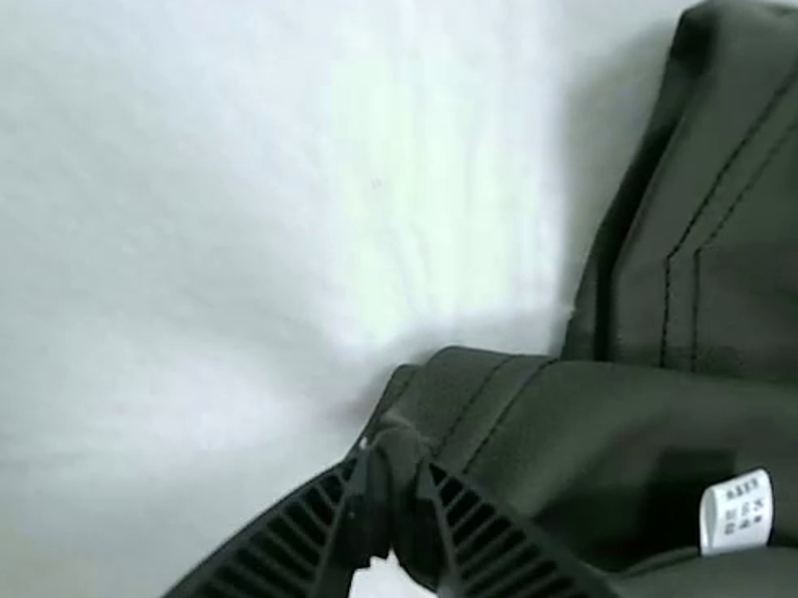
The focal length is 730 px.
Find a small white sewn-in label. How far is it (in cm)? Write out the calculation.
Location: (737, 512)
Endpoints: (699, 518), (773, 505)
Apparent size = sqrt((773 - 699)^2 + (518 - 505)^2) = 75 px
Physical size: about 1.5 cm
Distance = focal length * physical size / apparent size = 730 * 1.5 / 75 = 14.6 cm
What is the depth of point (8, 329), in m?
0.148
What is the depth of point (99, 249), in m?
0.141
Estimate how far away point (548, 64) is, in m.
0.128
